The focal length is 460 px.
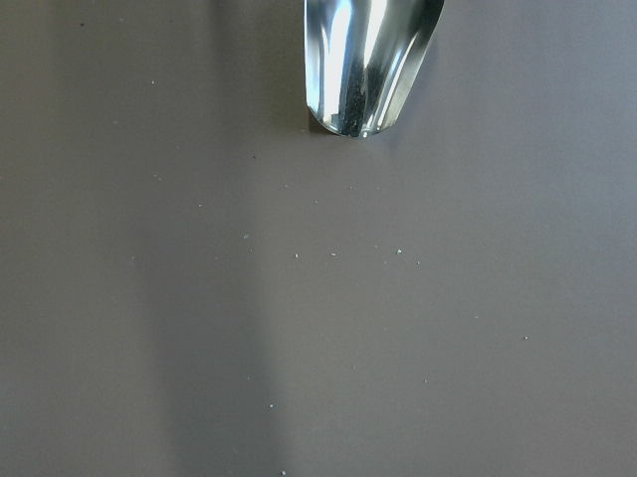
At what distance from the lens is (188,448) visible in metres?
0.369

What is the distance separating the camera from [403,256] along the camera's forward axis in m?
0.361

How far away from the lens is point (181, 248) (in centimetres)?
36.2

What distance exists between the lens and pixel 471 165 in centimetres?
35.8

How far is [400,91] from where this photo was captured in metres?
0.333

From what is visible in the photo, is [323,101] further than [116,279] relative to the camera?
No

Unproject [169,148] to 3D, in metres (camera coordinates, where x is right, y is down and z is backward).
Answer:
(-0.117, -0.069, -0.359)

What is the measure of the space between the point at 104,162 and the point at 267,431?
249mm

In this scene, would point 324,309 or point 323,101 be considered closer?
point 323,101

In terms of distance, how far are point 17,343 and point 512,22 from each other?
1.518ft

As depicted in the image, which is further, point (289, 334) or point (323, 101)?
point (289, 334)

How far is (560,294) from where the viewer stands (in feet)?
1.188

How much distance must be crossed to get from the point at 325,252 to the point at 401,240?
6.0 centimetres

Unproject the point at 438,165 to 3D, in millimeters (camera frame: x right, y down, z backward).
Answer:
(92, -56, -358)

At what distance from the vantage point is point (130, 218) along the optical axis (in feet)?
1.185

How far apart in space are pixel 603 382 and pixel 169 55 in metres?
0.428

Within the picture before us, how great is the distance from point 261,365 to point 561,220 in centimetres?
26.2

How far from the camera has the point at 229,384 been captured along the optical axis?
36.7 cm

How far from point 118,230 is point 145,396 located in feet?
0.440

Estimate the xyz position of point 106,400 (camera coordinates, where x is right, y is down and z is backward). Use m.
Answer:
(-0.171, 0.131, -0.368)

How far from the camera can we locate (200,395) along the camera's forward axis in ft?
1.205
